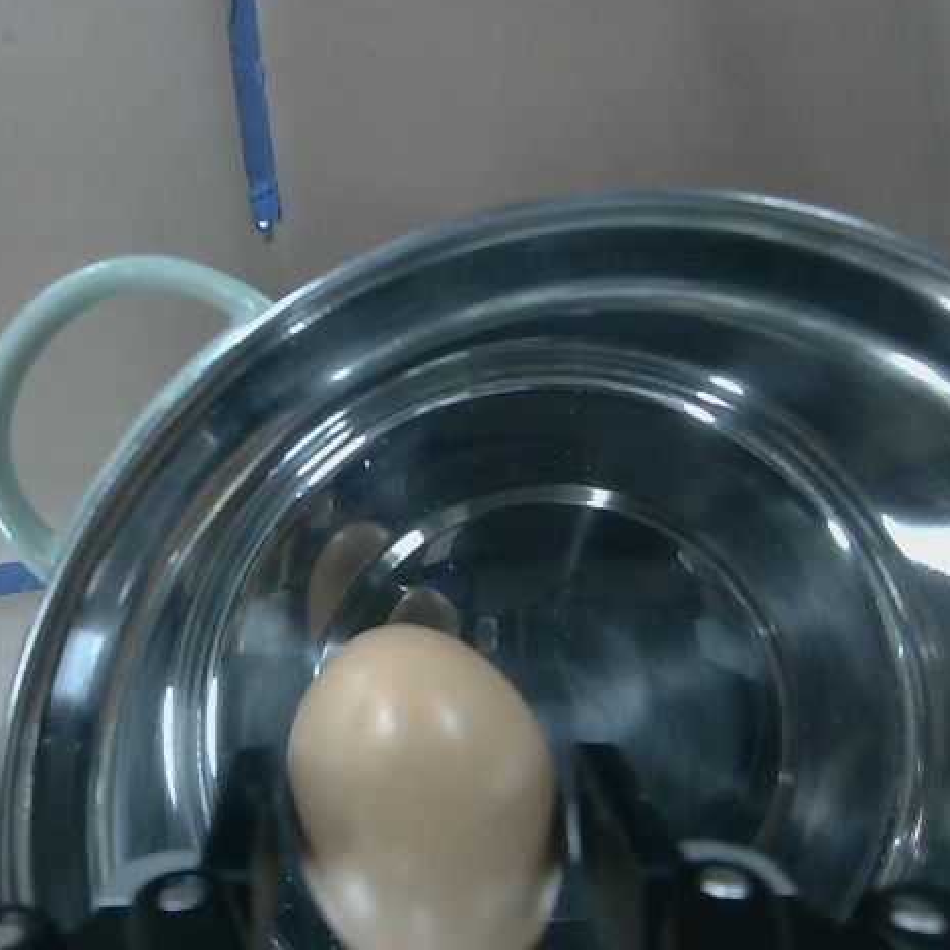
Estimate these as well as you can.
The horizontal and vertical correction to target the egg located at (421, 768) is 0.0 centimeters left and 0.7 centimeters up.
